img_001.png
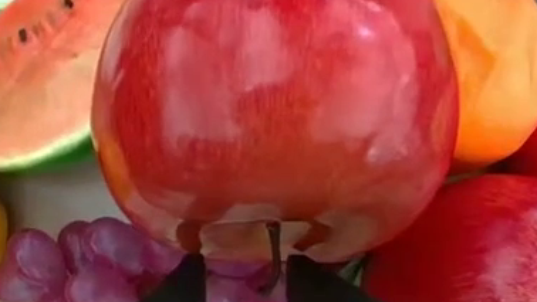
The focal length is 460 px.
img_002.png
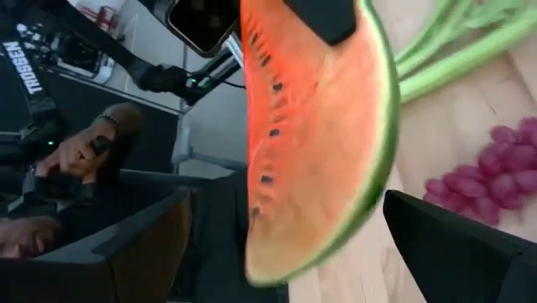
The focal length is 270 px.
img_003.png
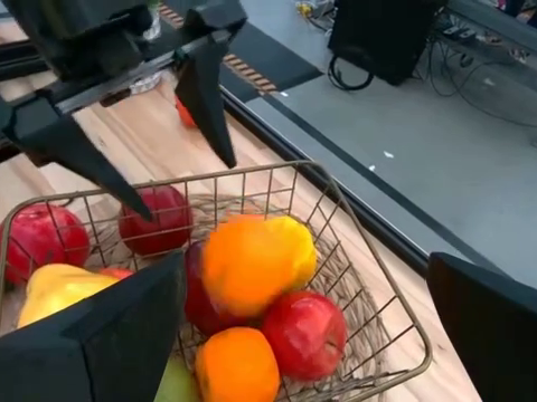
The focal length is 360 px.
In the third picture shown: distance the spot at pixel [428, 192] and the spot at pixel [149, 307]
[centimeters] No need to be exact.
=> Just about 186 centimetres.
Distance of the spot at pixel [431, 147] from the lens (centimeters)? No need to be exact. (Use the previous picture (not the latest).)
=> It's roughly 31 centimetres from the lens.
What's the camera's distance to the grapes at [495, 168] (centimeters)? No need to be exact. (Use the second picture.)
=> Roughly 23 centimetres from the viewpoint.
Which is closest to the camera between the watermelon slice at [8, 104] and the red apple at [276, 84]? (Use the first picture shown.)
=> The red apple, I think.
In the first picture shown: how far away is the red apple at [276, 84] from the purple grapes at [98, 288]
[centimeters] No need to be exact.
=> Around 9 centimetres.
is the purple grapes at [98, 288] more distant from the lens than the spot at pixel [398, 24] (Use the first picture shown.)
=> Yep.
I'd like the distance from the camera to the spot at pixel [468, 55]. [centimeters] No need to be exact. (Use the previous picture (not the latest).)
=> Somewhere near 29 centimetres.
